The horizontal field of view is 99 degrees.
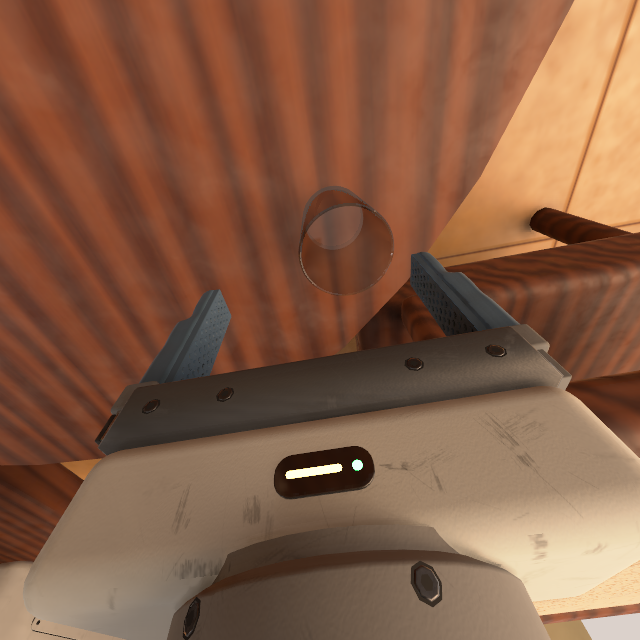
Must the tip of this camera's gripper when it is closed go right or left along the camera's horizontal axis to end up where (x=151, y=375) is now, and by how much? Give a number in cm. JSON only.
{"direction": "left", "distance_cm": 6.2}

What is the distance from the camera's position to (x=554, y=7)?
0.209m

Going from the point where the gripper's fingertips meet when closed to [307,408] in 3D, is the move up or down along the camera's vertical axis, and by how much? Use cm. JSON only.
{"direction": "down", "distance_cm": 4.1}

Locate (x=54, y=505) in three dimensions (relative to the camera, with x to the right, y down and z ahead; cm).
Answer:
(-82.9, 57.9, 85.7)

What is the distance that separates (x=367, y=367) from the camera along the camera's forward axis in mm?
73

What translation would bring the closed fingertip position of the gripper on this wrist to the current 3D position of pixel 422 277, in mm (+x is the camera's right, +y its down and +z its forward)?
(54, -2, -23)

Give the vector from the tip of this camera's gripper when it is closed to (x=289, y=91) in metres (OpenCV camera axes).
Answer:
(-0.023, -0.170, 0.065)

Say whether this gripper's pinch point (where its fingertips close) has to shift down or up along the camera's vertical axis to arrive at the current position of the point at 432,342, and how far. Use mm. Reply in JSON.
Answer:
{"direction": "down", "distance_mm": 26}

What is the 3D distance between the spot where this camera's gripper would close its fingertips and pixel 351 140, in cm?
17.1

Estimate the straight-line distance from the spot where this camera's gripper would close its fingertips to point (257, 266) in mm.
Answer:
171

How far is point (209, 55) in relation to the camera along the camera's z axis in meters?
0.213

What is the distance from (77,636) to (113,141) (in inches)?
27.54

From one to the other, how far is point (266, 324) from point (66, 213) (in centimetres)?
22.9

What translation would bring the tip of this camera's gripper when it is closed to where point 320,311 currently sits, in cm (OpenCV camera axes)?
(0.3, 0.9, 19.0)

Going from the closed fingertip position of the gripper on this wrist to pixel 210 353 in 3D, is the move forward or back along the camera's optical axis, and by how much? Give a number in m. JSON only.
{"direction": "back", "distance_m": 0.030}

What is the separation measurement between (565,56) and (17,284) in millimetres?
1102

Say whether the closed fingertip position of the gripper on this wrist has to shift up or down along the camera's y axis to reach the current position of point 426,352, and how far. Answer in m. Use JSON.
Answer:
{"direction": "down", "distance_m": 0.029}

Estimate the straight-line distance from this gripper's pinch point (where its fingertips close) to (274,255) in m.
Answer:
0.161

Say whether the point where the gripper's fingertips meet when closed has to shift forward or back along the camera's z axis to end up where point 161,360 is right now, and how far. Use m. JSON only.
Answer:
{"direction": "back", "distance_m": 0.051}

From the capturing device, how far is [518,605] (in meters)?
0.037
